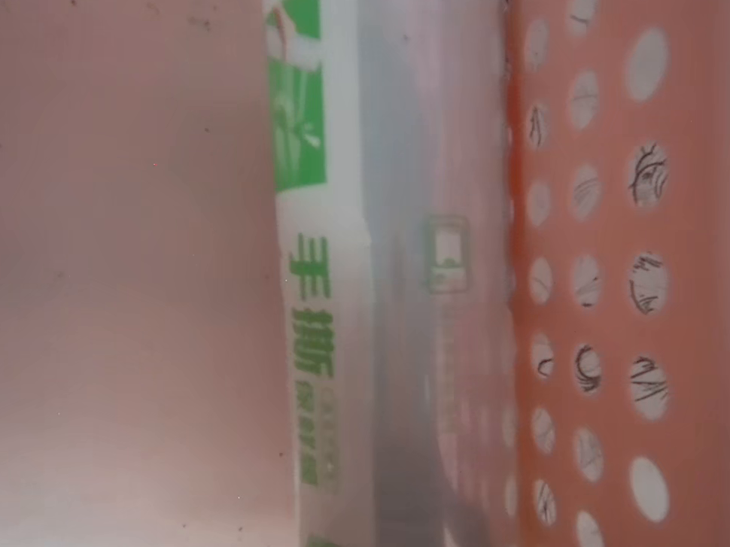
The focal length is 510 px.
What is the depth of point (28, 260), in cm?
11.5
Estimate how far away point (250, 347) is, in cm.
12.7
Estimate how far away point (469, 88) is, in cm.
8.9
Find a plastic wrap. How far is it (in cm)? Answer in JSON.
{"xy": [395, 338], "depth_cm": 8.7}
